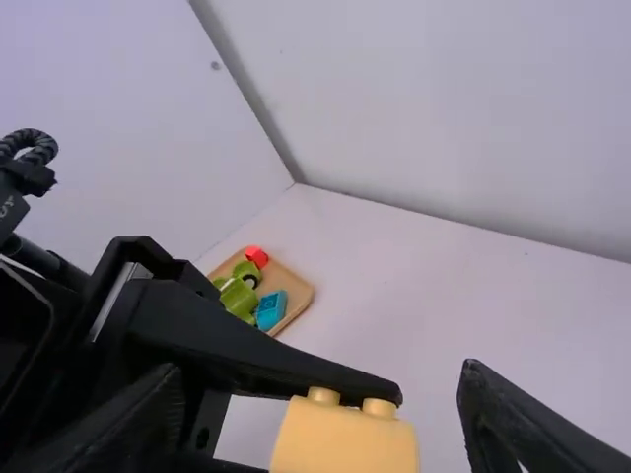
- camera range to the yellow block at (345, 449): 9 cm
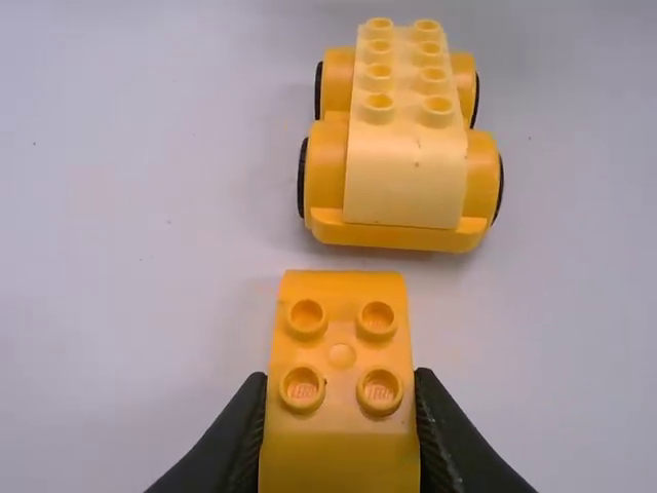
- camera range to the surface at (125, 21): 23 cm
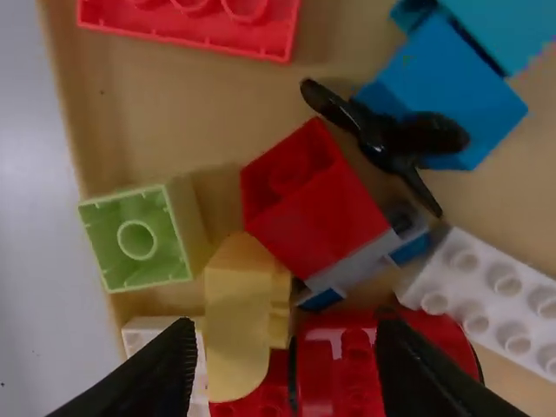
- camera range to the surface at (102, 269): 11 cm
